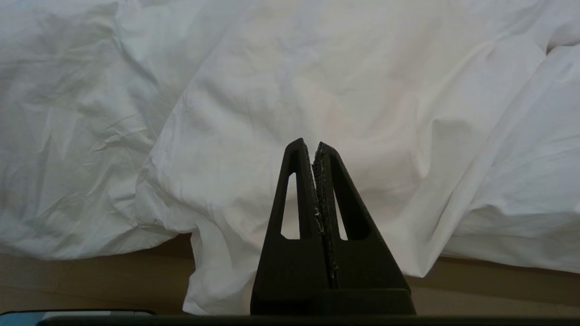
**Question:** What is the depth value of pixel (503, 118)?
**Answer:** It's about 24.5 centimetres away.

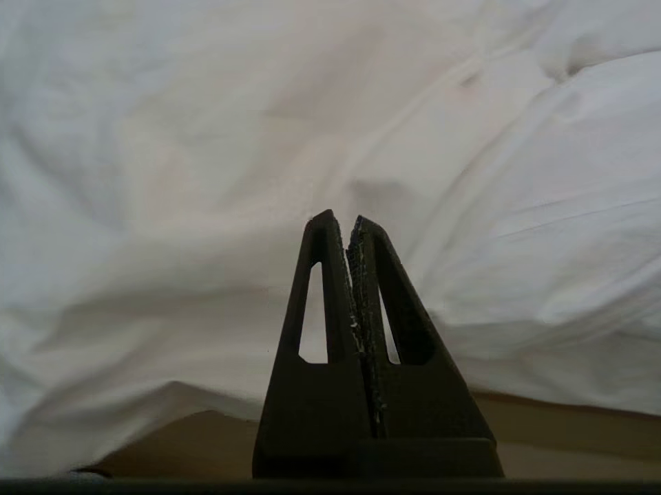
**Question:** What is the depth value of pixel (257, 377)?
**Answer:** It's about 23.3 centimetres away.

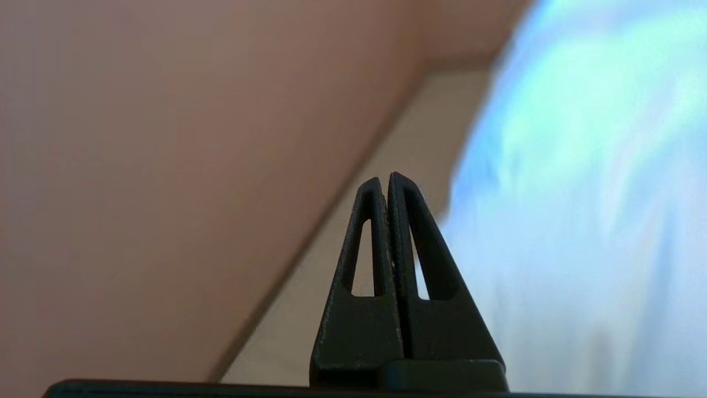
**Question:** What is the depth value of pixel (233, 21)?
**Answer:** It's about 103.2 centimetres away.

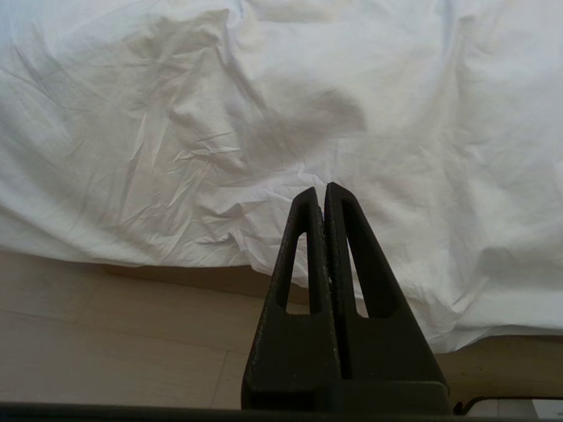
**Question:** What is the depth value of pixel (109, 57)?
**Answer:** It's about 40.2 centimetres away.

